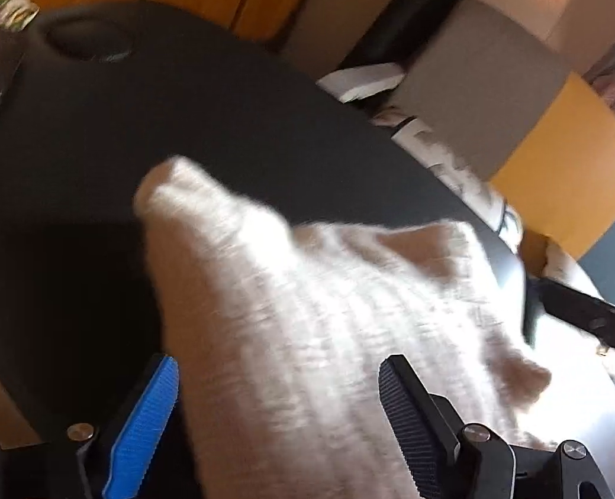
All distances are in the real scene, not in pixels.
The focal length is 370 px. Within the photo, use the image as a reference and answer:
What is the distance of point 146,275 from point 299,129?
27.5 centimetres

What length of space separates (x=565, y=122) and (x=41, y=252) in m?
1.228

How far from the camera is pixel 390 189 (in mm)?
430

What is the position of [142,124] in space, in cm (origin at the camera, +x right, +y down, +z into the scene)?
(-15.8, -12.3, 31.3)

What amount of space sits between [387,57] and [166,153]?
39.48 inches

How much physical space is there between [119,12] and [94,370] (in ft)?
1.950

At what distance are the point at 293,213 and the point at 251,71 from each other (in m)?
0.287

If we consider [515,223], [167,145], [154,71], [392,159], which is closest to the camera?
[167,145]

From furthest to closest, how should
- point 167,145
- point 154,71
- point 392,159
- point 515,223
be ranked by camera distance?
1. point 515,223
2. point 392,159
3. point 154,71
4. point 167,145

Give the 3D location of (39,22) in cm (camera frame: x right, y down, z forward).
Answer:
(-40.1, -35.7, 36.1)

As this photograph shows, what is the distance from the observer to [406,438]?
9.0cm

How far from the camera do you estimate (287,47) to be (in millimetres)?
1378

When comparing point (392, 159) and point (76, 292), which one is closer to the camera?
point (76, 292)

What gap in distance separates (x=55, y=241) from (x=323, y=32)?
142.2 centimetres

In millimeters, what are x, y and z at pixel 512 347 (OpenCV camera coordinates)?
(151, 70, 228)

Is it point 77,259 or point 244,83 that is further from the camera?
point 244,83

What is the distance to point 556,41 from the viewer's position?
0.890m

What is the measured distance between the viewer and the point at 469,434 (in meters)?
0.070

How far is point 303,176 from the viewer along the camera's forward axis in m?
0.364

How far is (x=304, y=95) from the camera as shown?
0.500m

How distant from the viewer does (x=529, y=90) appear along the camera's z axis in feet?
2.883

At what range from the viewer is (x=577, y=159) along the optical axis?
86.3 cm

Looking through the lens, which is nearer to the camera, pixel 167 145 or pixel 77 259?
pixel 77 259
